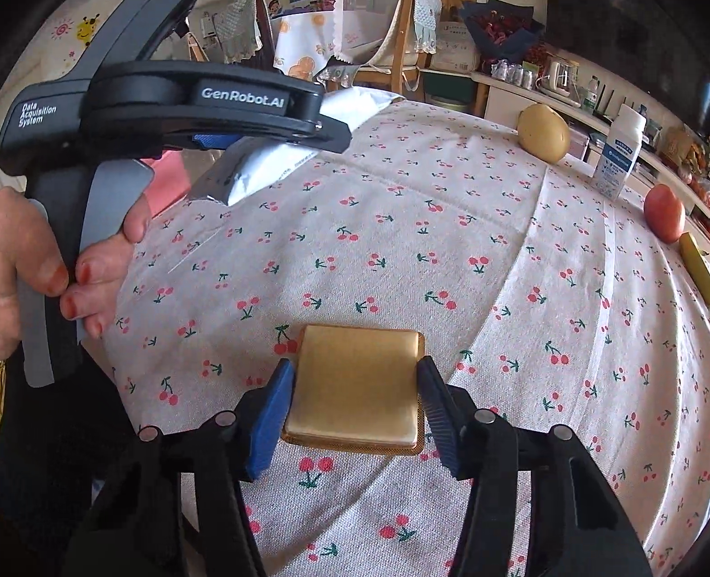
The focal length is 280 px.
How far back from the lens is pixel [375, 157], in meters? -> about 0.268 meters
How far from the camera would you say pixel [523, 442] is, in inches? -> about 2.4 inches
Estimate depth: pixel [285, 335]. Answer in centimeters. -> about 14.2 centimeters
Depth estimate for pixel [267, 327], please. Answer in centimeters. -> about 14.6 centimeters
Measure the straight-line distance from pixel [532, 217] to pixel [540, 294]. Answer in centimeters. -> about 8.9 centimeters
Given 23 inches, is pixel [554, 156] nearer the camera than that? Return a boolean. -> true
